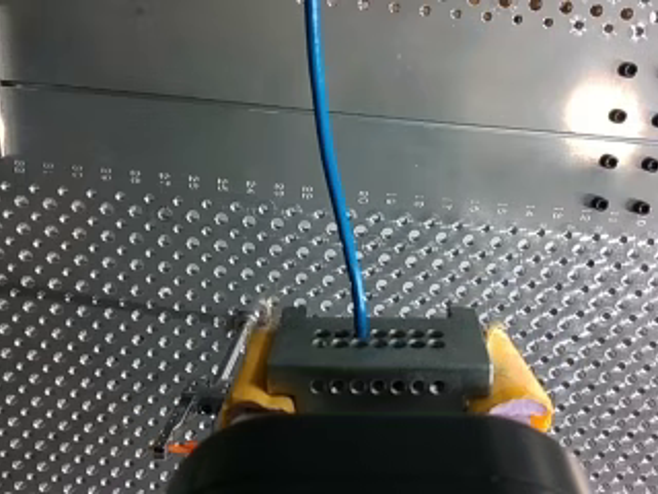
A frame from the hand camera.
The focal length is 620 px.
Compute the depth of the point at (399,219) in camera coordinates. 445mm
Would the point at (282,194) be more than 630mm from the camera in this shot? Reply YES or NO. NO
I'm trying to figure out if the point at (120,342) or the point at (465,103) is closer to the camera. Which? the point at (465,103)
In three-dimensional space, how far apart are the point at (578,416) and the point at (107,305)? 375mm
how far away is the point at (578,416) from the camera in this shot 480mm
